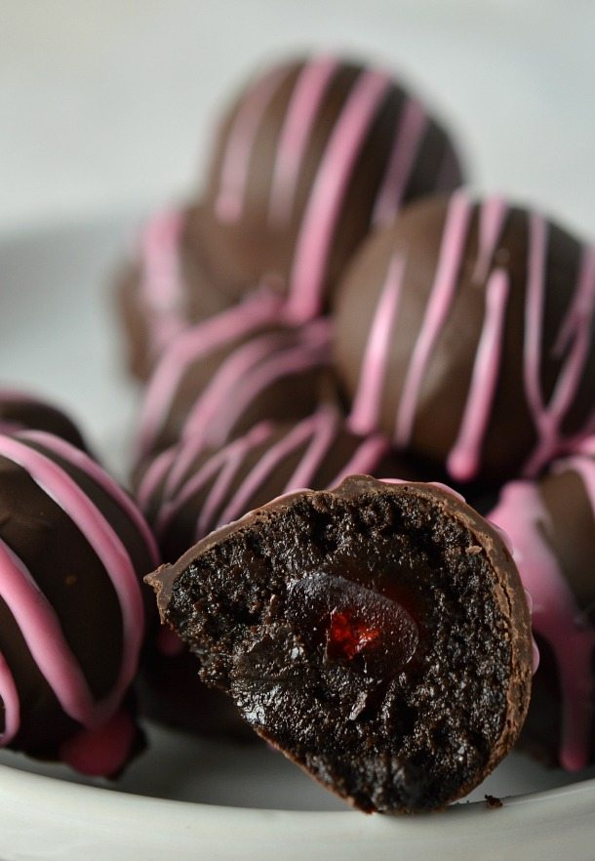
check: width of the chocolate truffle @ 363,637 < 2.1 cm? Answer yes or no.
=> No.
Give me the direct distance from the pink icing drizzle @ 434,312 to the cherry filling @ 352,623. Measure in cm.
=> Approx. 6 cm.
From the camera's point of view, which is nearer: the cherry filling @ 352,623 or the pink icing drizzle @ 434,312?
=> The cherry filling.
